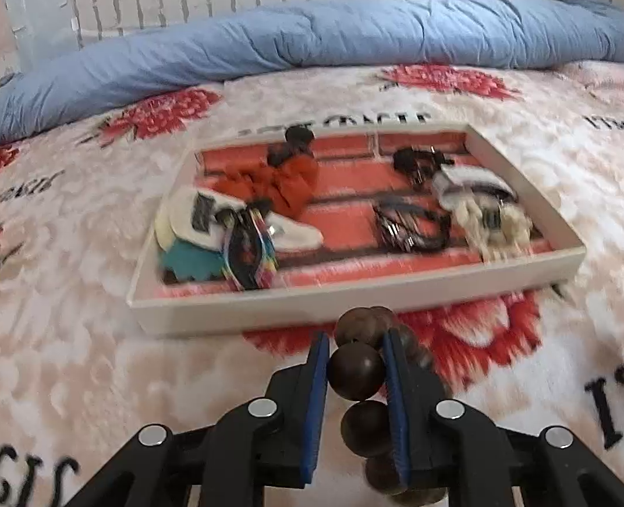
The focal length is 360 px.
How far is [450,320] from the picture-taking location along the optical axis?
22.4 cm

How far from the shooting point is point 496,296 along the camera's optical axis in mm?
234

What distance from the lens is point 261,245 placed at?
247 mm

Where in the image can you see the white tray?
[353,300]

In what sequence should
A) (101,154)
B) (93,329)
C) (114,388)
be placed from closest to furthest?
(114,388)
(93,329)
(101,154)

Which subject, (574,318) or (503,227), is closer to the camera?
(574,318)

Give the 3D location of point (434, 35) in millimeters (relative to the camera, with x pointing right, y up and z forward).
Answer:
(267, 506, 684)

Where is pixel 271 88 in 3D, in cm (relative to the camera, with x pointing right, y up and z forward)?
(-8.3, 31.0, 62.9)

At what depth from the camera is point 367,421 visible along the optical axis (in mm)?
97

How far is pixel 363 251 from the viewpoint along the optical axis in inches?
10.91

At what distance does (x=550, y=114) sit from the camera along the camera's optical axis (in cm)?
48.8

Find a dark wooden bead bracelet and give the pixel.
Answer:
(355,368)

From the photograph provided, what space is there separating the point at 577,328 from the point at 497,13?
34.47 inches

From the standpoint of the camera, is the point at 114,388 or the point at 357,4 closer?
the point at 114,388

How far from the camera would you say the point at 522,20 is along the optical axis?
0.66m

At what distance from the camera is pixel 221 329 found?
0.23 metres

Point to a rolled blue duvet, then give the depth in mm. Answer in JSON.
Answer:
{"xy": [309, 39], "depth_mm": 689}

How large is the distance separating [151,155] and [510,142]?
0.49 metres

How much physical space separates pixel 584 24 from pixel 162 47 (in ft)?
3.54

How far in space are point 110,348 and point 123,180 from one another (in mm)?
266
